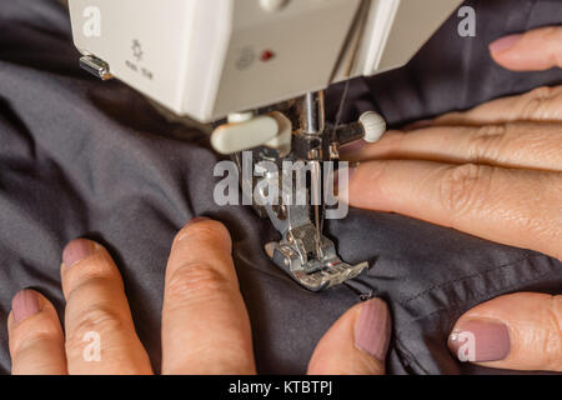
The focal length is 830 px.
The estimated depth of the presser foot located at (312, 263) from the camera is 21.5 centimeters.
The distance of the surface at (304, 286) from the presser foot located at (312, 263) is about 0.7 centimeters.
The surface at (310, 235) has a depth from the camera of 21.3 centimeters.
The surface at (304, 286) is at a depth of 21.4 centimeters.
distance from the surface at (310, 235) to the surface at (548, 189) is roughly 6.5 centimeters
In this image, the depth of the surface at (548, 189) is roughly 22.0 centimeters.
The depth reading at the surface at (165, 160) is 23.1 centimeters.
